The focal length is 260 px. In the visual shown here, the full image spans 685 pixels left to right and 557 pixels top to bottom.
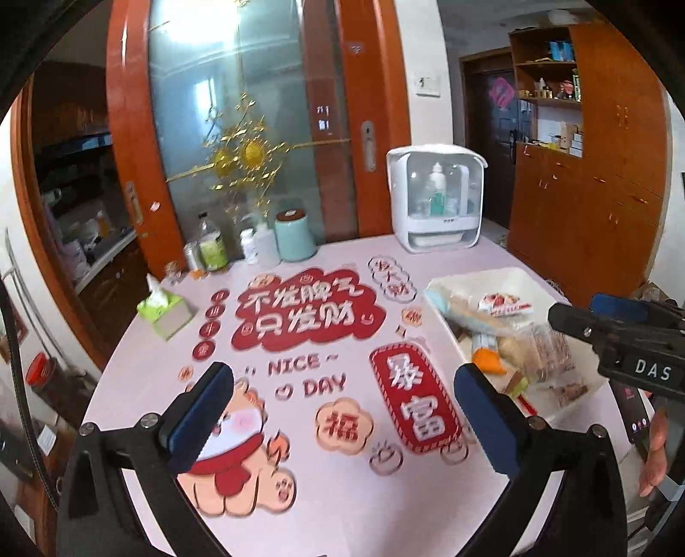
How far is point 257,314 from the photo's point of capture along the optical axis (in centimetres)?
57.5

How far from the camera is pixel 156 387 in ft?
1.321

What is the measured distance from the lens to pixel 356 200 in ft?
2.680

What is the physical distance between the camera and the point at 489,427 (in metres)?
0.073

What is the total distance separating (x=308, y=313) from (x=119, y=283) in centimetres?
152.9

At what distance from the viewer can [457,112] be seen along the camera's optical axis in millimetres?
2503

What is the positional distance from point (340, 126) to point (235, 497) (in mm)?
897

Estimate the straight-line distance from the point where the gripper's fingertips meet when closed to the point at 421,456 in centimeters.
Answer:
26.0

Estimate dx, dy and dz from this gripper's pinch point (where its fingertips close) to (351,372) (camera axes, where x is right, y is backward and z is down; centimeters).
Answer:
(1.8, -29.0, 10.0)

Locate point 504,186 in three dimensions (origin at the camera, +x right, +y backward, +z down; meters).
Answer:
(1.895, -2.450, -1.204)

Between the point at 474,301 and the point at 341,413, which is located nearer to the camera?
the point at 341,413

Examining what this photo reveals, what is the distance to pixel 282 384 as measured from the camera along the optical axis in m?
0.408

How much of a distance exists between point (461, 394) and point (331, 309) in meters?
0.471

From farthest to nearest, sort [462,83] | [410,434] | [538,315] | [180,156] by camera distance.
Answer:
[462,83] > [180,156] > [538,315] > [410,434]

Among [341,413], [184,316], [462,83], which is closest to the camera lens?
[341,413]

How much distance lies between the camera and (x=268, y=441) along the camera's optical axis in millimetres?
321

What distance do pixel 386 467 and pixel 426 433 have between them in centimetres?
7.4

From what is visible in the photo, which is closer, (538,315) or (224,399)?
(224,399)

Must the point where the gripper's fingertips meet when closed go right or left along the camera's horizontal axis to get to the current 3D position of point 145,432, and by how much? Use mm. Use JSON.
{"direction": "left", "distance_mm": 60}

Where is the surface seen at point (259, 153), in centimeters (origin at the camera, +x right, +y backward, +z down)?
(-24.3, -68.6, -40.9)

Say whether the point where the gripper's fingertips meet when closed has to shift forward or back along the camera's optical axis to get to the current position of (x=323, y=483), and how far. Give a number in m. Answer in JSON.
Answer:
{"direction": "forward", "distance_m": 0.137}

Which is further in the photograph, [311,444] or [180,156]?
[180,156]

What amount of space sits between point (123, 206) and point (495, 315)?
7.827 ft

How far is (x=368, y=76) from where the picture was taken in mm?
586

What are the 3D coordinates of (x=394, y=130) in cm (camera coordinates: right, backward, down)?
(16.4, -68.1, -48.5)

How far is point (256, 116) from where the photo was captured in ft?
2.057

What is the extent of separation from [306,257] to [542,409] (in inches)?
27.30
